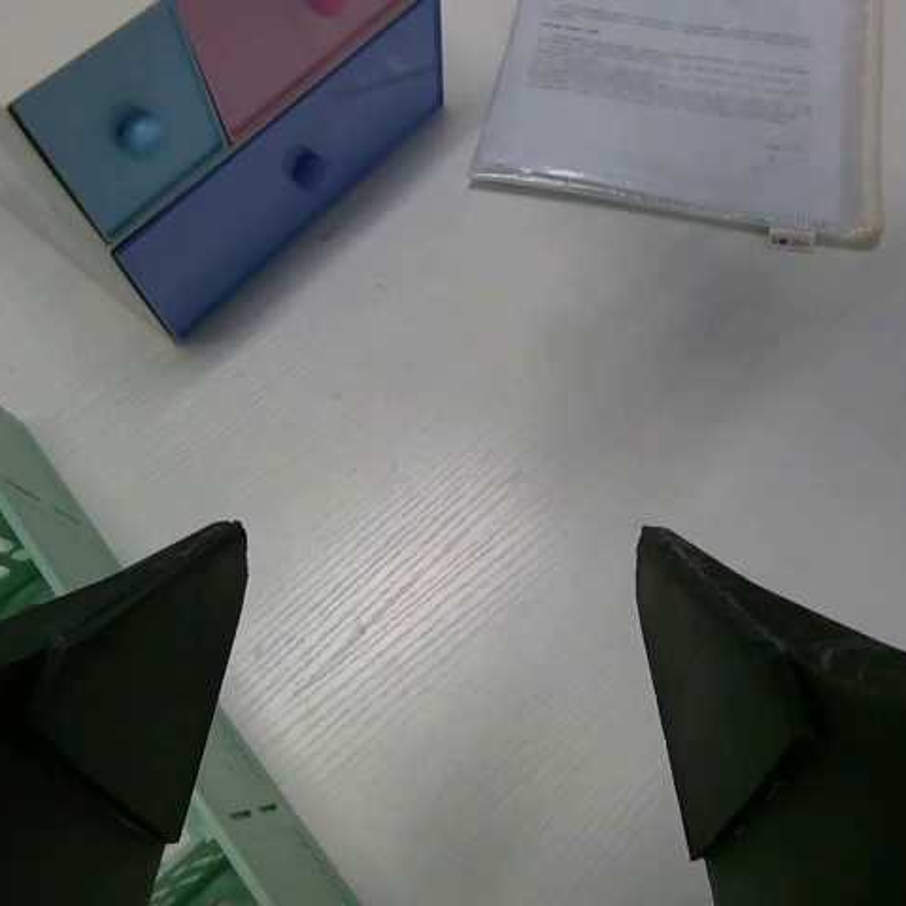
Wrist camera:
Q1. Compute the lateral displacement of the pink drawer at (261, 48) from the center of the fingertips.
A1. 8.7 cm left.

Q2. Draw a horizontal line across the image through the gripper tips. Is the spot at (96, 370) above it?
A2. Yes.

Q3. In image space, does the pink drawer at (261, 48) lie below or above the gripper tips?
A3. Above.

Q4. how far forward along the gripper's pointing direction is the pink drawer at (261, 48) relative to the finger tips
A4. 26.8 cm.

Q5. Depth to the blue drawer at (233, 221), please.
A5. 37.9 cm.

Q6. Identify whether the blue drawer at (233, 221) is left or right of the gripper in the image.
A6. Left.

